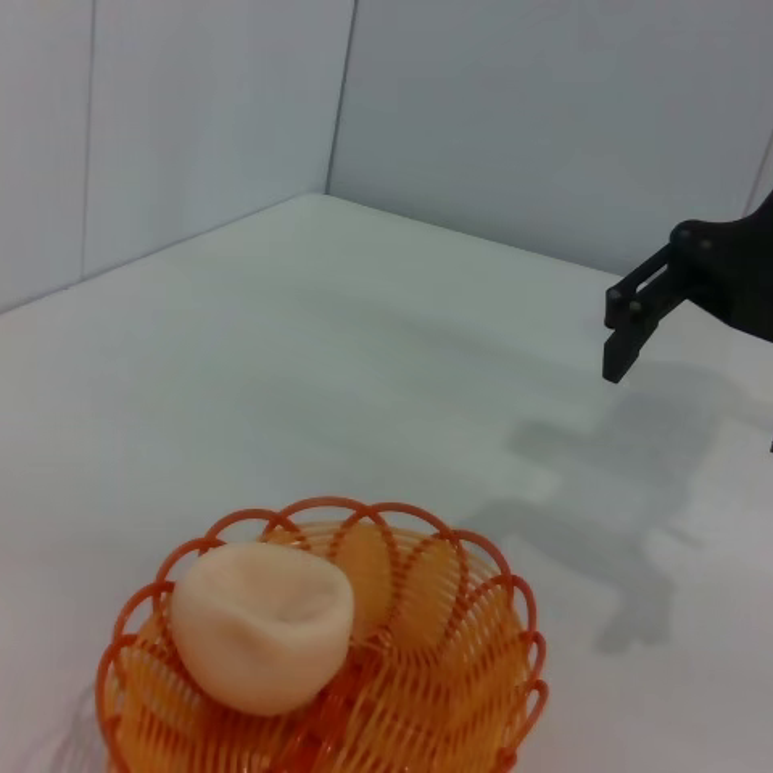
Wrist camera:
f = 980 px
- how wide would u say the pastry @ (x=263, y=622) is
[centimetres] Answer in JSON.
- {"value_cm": 6.1}
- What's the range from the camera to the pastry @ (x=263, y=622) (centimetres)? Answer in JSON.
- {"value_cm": 31.5}
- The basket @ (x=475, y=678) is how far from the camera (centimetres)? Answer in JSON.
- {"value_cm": 34.2}
